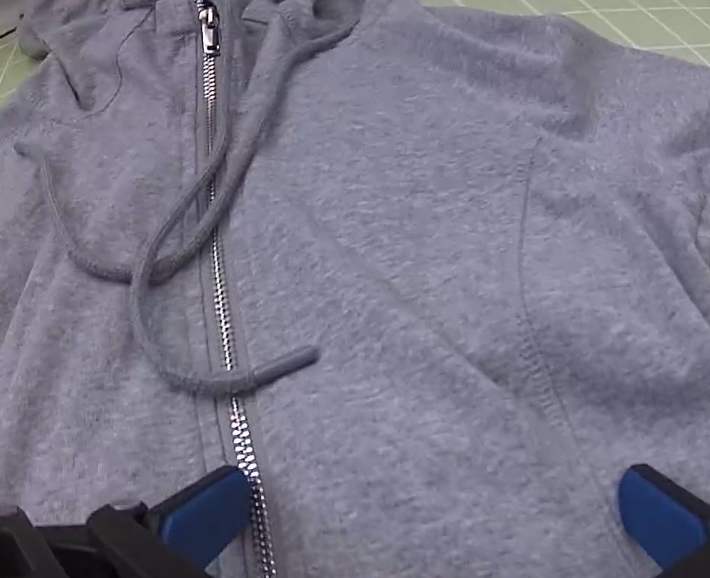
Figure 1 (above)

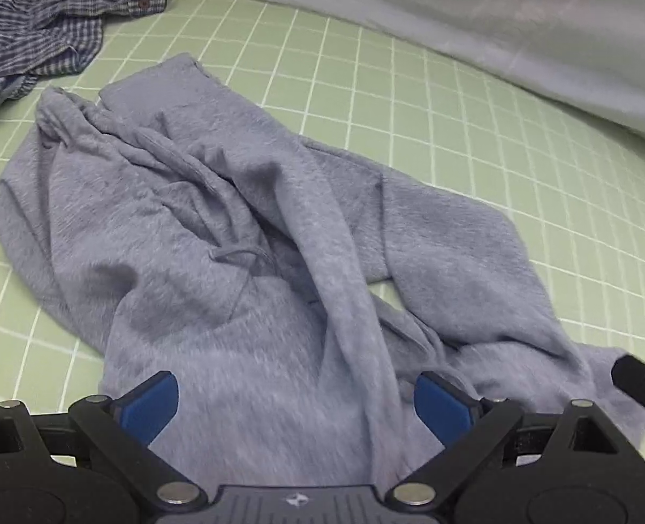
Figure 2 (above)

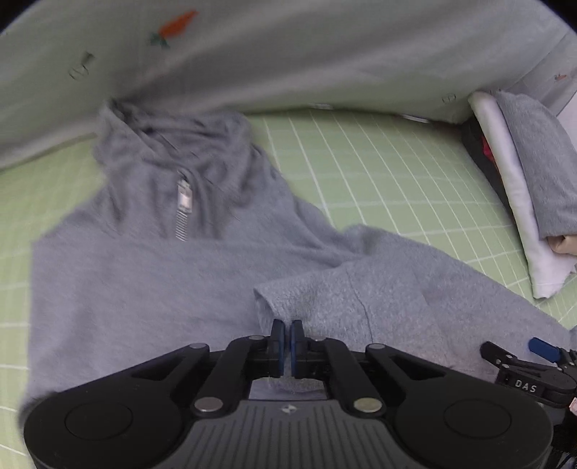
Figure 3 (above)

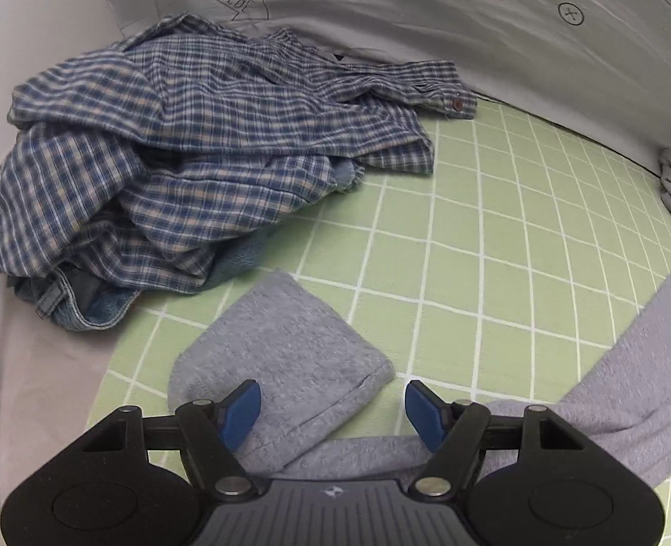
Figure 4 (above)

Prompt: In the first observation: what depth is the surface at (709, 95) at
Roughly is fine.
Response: From where the picture was taken, the surface at (709, 95) is about 0.21 m away.

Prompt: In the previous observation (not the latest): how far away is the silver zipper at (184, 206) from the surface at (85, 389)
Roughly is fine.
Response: From the surface at (85, 389) to the silver zipper at (184, 206) it is 0.21 m.

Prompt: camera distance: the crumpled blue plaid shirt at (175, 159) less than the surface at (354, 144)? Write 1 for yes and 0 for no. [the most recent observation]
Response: 1

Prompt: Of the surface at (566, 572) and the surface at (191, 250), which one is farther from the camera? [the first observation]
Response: Depth comparison of the surface at (191, 250) and the surface at (566, 572): the farther is the surface at (191, 250).

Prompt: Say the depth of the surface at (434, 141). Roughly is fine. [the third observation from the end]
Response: From where the picture was taken, the surface at (434, 141) is about 0.35 m away.

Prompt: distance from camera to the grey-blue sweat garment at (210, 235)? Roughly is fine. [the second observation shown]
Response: The grey-blue sweat garment at (210, 235) is at a depth of 0.23 m.

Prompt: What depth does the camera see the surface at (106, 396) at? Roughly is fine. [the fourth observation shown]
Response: The distance between the camera and the surface at (106, 396) comes out to 0.16 m.

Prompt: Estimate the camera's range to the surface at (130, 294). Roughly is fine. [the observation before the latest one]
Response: The distance from the camera to the surface at (130, 294) is 0.20 m.

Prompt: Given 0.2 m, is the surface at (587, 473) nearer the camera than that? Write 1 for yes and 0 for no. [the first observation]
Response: 1

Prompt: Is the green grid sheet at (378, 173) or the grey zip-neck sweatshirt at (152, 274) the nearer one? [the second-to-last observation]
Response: Between the green grid sheet at (378, 173) and the grey zip-neck sweatshirt at (152, 274), the lens is nearest to the grey zip-neck sweatshirt.

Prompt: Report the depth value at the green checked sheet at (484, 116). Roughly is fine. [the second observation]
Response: From where the picture was taken, the green checked sheet at (484, 116) is about 0.38 m away.

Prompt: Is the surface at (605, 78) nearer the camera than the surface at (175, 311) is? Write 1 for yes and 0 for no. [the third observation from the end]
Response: 0

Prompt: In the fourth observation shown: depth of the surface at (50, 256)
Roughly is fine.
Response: The distance between the camera and the surface at (50, 256) comes out to 0.14 m.

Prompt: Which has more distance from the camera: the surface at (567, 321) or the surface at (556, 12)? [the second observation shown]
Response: Between the surface at (556, 12) and the surface at (567, 321), the more distant from the lens is the surface at (556, 12).

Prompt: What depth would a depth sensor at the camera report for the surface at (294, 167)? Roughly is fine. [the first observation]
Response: The distance from the camera to the surface at (294, 167) is 0.22 m.

